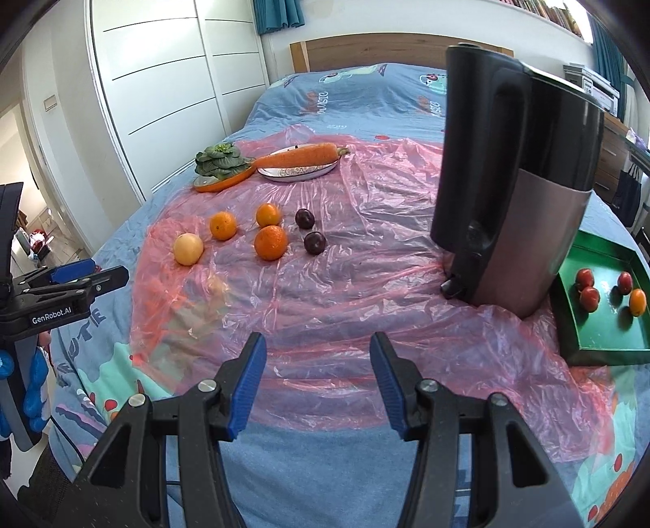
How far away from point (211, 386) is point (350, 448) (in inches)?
5.35

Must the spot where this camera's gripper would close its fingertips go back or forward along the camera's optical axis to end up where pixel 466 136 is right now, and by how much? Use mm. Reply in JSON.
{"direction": "back", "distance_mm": 24}

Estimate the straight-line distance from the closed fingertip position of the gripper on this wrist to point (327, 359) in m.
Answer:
0.089

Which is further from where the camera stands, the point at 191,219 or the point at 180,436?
the point at 191,219

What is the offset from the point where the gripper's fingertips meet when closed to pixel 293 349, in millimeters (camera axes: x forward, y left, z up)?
(92, 23, -33)

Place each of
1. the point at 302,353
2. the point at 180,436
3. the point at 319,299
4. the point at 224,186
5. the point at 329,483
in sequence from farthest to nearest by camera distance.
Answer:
the point at 224,186
the point at 319,299
the point at 302,353
the point at 329,483
the point at 180,436

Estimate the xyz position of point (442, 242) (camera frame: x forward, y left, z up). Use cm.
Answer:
(16.1, -8.8, 2.1)

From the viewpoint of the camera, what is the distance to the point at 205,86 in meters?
1.005

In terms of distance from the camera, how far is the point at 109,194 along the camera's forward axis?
0.926 m

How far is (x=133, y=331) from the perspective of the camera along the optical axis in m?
0.259

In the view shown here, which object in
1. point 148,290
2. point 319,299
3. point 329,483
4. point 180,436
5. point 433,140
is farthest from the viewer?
point 433,140

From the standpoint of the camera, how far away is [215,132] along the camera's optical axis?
1202 millimetres

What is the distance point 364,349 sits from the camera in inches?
8.26

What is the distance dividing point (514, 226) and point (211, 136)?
4.857 ft

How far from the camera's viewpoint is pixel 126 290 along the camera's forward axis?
328 mm

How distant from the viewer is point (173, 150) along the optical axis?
0.979 metres

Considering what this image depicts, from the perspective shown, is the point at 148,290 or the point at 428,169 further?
the point at 428,169

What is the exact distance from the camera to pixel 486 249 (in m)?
0.174

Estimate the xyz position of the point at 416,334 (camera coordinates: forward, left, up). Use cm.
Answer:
(20.5, -8.8, -5.5)

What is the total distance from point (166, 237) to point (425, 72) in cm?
135.8

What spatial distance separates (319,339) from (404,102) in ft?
3.549

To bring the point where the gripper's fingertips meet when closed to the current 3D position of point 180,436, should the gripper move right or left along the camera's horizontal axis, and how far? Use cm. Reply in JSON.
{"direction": "left", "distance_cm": 3.9}

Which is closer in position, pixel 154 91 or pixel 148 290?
pixel 148 290

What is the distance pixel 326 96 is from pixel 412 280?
1.113 m

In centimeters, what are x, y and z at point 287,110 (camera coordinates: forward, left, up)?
(102.7, 14.5, 78.9)

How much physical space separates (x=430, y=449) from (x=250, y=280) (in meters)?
0.273

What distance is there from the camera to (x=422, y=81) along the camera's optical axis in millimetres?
861
